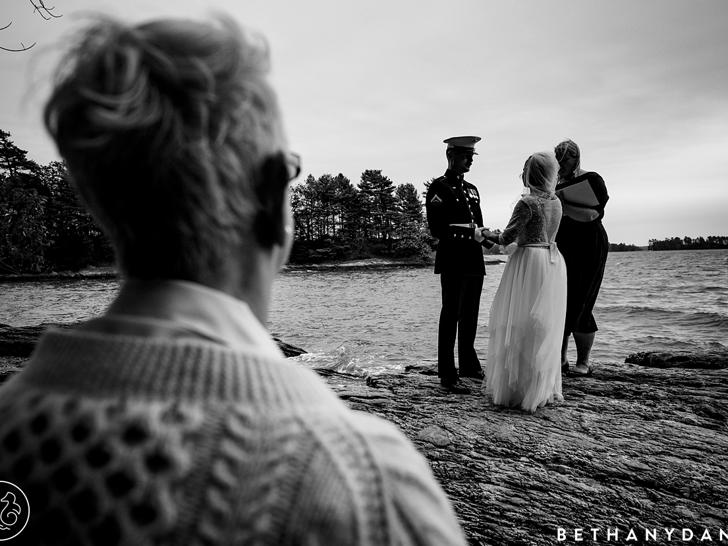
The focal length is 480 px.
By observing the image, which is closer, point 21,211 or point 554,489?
point 554,489

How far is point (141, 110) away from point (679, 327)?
1790 centimetres

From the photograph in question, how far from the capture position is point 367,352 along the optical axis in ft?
34.2

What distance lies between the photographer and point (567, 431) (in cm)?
397

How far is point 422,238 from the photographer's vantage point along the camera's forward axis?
77417 millimetres

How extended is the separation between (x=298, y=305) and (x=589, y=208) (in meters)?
17.0

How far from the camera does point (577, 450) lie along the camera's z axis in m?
3.57

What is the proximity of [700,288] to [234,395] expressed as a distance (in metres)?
34.7

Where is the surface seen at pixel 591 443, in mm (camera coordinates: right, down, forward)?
(1778, 1331, 3712)

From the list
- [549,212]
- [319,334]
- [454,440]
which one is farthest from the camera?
[319,334]

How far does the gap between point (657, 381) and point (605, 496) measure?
3.64 meters

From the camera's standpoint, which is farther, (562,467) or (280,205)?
(562,467)

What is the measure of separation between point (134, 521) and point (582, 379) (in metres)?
6.13

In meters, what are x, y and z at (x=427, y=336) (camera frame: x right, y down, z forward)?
(1.63, 1.64, 12.37)

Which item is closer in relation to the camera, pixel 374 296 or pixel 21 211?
pixel 21 211

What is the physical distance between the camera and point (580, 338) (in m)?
5.94

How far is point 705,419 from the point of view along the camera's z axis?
14.2 feet

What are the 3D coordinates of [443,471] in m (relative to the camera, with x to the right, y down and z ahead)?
(0.55, 1.37, 3.31)

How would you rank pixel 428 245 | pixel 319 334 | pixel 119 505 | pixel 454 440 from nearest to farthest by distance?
1. pixel 119 505
2. pixel 454 440
3. pixel 319 334
4. pixel 428 245

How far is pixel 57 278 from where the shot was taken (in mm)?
54157

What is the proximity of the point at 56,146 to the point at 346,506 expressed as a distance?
70cm

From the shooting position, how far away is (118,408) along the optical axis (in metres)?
0.61

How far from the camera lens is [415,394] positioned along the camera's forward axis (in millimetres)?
5441
